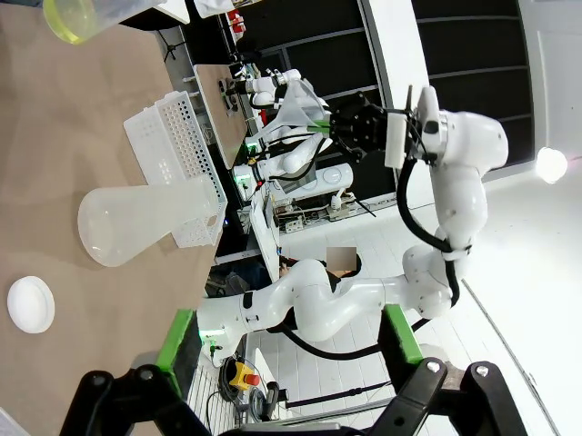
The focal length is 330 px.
**Give me the range from the camera to the surface at (309, 59). Roughly is fine.**
3.9 m

**distance from camera to the surface at (423, 75)? Roughly is fine.**
3.8 m

**What is the depth value of the surface at (426, 213)? Roughly is fine.**
4.6 m

